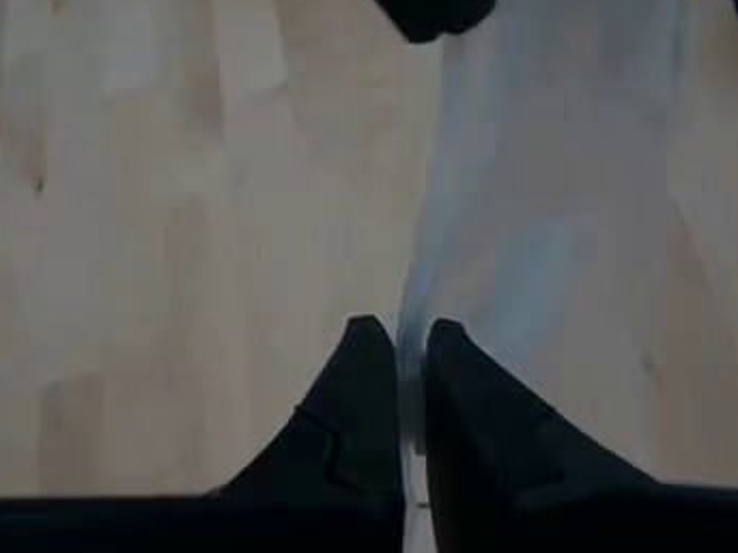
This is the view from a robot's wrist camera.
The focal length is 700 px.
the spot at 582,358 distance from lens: 12.2 inches
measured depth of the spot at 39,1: 19.5 inches
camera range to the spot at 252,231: 14.9 inches
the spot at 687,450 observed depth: 11.4 inches
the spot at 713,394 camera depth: 11.5 inches
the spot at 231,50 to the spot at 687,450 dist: 12.9 inches
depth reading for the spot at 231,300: 14.5 inches
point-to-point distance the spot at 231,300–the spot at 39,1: 12.0 inches
